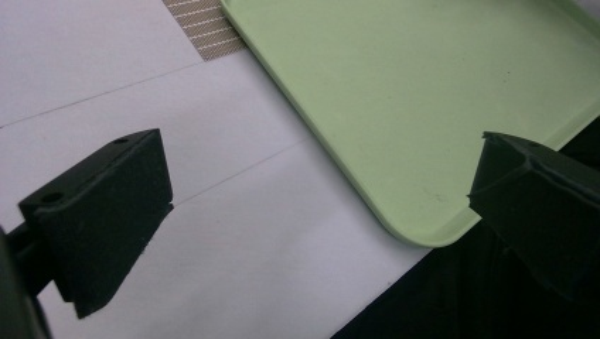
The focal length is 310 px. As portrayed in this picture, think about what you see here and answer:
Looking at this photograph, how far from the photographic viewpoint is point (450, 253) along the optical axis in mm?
202

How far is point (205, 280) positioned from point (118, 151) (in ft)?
0.35

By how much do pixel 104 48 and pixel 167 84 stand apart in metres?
0.05

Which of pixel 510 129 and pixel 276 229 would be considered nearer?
pixel 276 229

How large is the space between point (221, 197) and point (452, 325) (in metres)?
0.16

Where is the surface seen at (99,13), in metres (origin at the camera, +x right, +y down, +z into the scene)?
(-0.148, -0.116, 0.225)

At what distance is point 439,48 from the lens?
0.935ft

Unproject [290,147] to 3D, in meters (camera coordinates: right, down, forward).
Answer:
(-0.006, -0.015, 0.209)

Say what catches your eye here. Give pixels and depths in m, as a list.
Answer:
- bench (234, 247): 0.171 m

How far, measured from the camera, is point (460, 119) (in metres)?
0.25

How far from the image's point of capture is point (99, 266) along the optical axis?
64 mm

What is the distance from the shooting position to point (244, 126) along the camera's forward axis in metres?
0.21

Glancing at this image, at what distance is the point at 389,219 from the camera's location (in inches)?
7.46

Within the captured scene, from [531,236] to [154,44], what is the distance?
0.806 feet

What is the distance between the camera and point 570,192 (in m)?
0.06

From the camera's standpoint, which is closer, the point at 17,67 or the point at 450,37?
the point at 17,67

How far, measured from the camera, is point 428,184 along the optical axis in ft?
0.71

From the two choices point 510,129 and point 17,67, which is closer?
point 17,67
